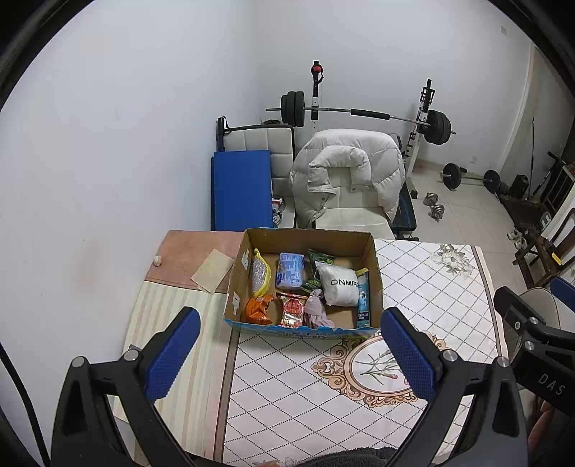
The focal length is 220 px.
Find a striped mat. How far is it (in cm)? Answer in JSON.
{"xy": [150, 310], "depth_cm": 55.7}
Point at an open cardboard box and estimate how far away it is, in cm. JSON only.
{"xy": [373, 273], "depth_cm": 52.0}
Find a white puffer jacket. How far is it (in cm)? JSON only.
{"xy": [345, 157], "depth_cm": 95.0}
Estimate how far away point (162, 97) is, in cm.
55.4
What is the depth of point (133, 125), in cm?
47.0
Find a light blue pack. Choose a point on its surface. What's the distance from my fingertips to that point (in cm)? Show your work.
Where the fingertips would meet: pixel (289, 300), depth ~ 13.1 cm
Light blue pack: pixel (289, 275), depth ~ 56.9 cm
Ahead = object depth - fingertip depth = 56.9 - 13.1 = 43.8 cm
Right of the fingertips ~ -0.1 cm
Down from the fingertips ~ 4.8 cm
Total distance = sqrt(ahead**2 + right**2 + down**2) = sqrt(43.8**2 + (-0.1)**2 + 4.8**2) = 44.1 cm
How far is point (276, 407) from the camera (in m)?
0.404
